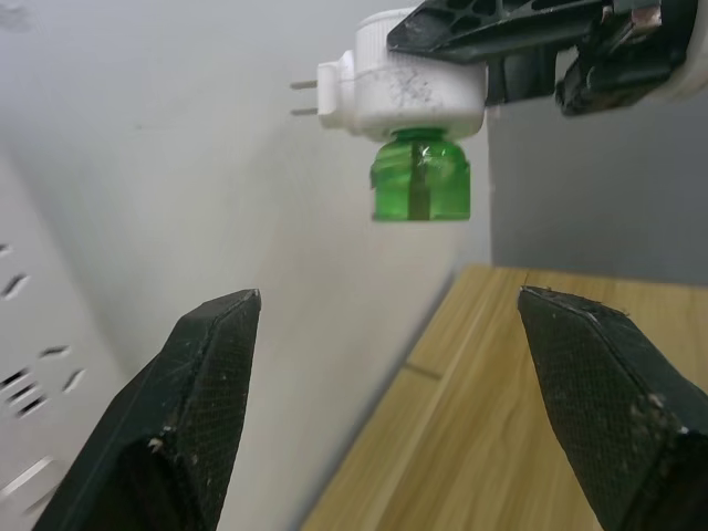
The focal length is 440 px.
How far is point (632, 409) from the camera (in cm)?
6.3
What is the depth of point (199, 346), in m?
0.072
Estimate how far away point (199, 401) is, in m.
0.065
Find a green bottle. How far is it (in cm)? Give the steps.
Pixel: (418, 170)
Opposite edges: (419, 128), (421, 219)
Apparent size = sqrt((421 - 419)**2 + (219 - 128)**2) = 91 px
True size ~ 3.2 cm
Distance from the camera = focal length * true size / apparent size = 440 * 3.2 / 91 = 15.5 cm
